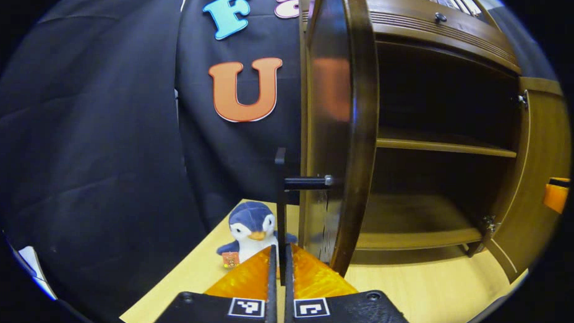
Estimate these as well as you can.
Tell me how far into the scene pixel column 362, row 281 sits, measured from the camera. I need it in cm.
~37.9 cm
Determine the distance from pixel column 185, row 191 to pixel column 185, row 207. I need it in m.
~0.082 m
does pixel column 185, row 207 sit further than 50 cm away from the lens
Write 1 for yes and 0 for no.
1
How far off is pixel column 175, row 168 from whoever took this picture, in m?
~0.701 m
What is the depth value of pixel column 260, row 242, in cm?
~38.6 cm
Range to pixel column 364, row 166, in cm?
~9.7 cm
